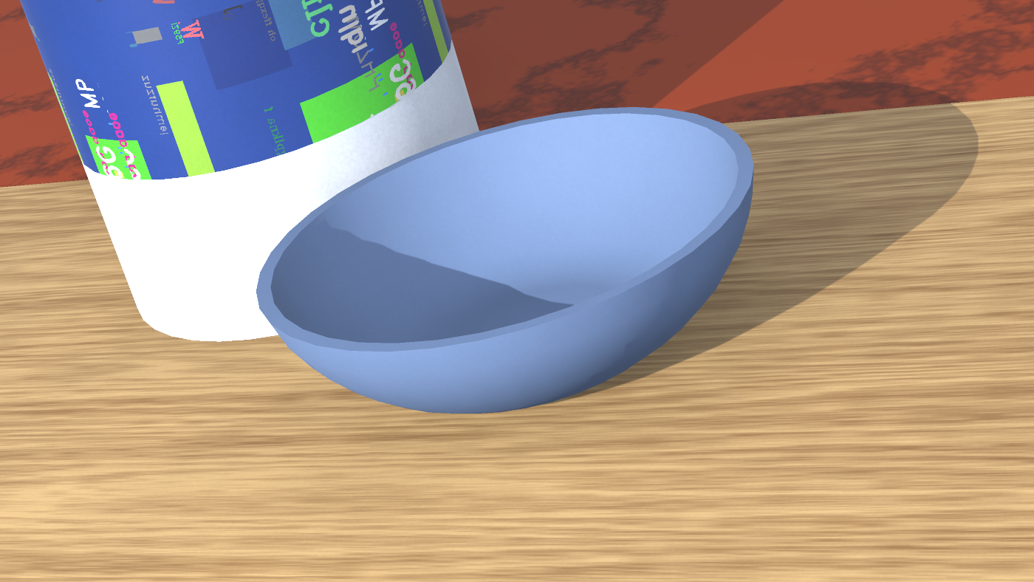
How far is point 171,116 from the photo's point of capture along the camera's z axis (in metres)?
0.50

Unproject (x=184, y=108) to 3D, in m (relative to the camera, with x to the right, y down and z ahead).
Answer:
(-0.069, -0.038, 0.497)

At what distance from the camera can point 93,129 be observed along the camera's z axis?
1.682 feet

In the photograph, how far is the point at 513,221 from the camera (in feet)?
1.67

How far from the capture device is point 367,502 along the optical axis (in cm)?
44.3

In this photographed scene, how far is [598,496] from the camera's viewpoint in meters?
0.42

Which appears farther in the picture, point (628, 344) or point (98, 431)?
point (98, 431)

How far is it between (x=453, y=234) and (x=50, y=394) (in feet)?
0.32

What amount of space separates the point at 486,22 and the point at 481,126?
0.08 meters

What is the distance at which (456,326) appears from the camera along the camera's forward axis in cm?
49.0

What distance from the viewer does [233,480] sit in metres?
0.47

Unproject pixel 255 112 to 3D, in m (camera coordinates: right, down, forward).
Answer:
(-0.054, -0.037, 0.497)

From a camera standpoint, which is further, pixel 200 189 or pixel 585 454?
pixel 200 189

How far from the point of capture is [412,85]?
514mm

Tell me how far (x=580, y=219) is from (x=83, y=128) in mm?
110

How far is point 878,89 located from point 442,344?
6.75 inches

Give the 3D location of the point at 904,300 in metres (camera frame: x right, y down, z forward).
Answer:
(0.074, 0.002, 0.457)

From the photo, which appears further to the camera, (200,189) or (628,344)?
(200,189)

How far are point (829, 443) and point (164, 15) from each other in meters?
0.17

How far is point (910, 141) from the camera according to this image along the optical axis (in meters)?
0.52

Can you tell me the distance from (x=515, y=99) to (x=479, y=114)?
1.0cm
